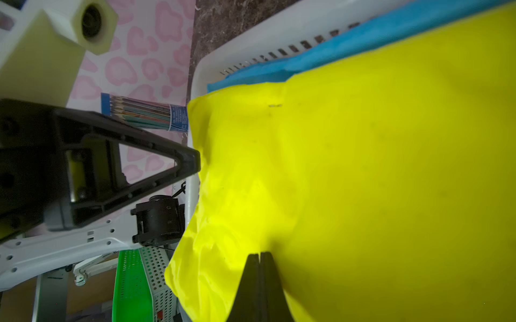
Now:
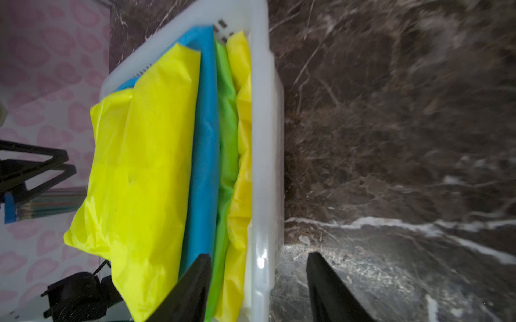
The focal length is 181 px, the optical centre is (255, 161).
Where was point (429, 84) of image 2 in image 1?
out of view
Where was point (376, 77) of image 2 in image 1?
out of view
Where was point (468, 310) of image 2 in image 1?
out of view
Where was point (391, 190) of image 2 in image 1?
out of view
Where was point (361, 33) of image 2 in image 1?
out of view
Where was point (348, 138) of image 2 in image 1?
out of view
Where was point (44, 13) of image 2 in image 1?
out of view
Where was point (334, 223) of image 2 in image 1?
out of view
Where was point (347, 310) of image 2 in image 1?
on the gripper
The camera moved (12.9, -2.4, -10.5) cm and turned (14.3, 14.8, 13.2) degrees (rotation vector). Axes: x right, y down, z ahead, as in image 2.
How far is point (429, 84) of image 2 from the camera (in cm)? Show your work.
Match in image 1: out of view, so can't triangulate
Depth by eye ≈ 14.8 cm
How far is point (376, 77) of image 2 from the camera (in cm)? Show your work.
Match in image 1: out of view, so can't triangulate
Depth by eye ≈ 16.9 cm
